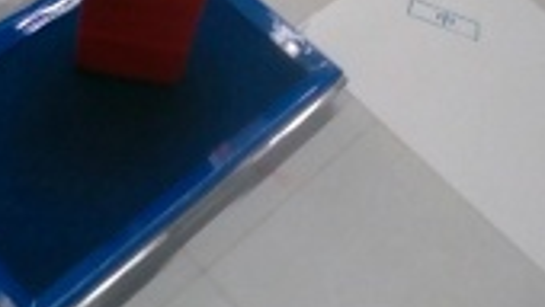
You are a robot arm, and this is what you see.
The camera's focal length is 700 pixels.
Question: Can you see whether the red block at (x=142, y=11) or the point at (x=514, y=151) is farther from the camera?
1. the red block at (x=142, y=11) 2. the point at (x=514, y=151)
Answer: 2.

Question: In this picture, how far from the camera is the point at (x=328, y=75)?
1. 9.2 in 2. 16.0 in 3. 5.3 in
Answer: 1.

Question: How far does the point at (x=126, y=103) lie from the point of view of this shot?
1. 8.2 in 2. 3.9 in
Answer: 1.

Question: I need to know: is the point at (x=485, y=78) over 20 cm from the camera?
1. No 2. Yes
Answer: 2.

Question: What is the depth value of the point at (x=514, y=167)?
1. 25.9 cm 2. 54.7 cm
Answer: 1.

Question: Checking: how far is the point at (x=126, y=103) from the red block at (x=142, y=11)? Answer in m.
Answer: 0.031 m

